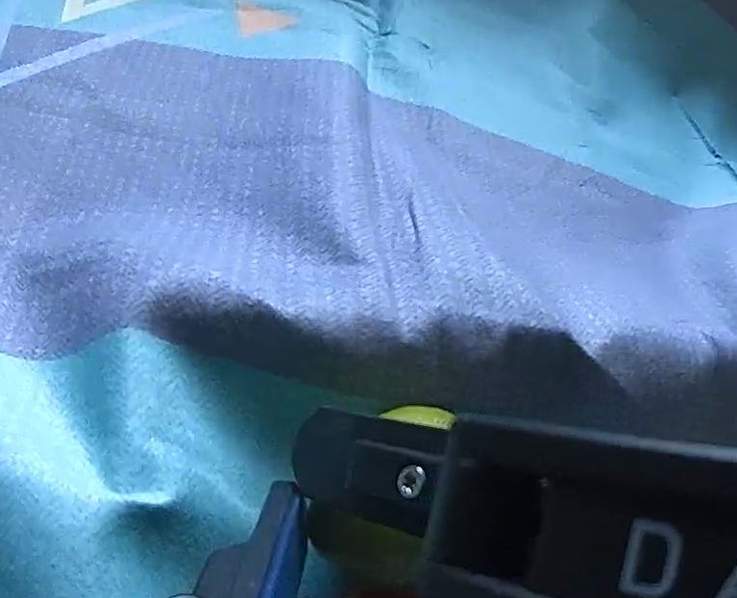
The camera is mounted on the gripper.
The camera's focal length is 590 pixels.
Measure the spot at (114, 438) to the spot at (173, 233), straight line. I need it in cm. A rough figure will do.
It comes to 7 centimetres.

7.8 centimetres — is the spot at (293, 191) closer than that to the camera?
no

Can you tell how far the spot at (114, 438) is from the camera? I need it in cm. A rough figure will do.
11 centimetres from the camera.

